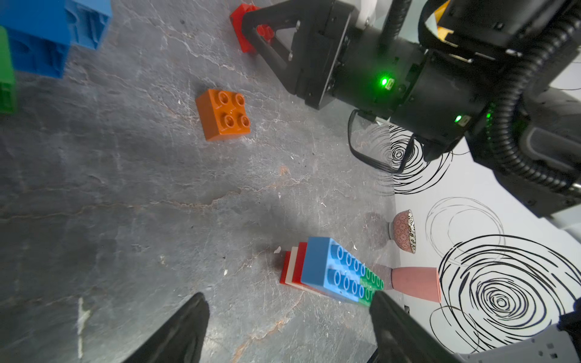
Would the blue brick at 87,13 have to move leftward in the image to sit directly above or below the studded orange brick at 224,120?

no

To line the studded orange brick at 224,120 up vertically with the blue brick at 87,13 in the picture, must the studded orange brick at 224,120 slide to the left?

yes

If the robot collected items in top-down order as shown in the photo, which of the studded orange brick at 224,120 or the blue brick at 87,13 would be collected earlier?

the blue brick

